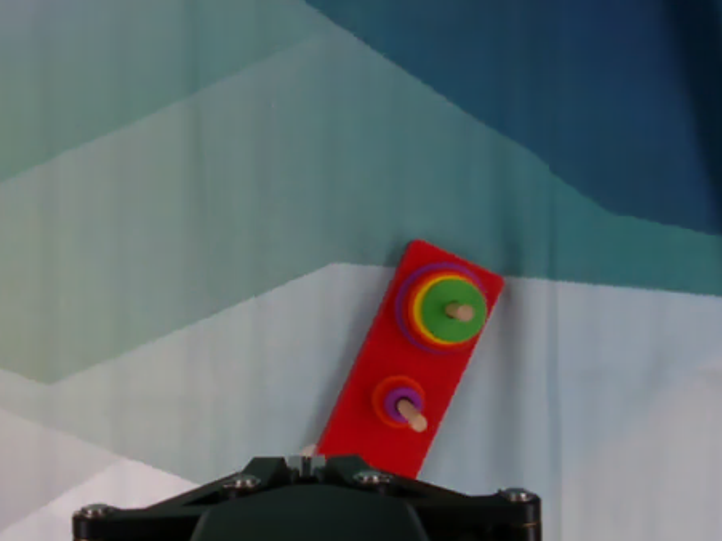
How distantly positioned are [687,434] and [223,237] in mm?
304

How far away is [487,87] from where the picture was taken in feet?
1.416

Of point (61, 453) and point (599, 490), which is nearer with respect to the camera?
point (61, 453)

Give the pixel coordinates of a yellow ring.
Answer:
(415,306)

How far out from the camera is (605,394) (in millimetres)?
447

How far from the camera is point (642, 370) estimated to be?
44.9 centimetres

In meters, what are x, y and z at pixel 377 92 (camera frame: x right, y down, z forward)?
(0.009, -0.104, 0.424)

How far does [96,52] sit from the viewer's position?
1.320ft

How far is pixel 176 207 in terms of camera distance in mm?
411

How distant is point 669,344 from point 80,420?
35.2cm

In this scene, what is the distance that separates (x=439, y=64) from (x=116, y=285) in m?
0.227

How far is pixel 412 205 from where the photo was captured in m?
0.428

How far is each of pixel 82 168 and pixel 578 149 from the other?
289mm

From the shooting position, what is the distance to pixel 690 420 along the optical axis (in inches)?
17.87

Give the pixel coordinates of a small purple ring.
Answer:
[402, 404]

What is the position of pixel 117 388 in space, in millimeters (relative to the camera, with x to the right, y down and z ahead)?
(-141, 68, 410)

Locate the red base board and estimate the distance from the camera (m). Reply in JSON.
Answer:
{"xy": [365, 405], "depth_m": 0.416}

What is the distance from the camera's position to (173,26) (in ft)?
1.337

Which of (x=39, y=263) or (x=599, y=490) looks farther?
(x=599, y=490)
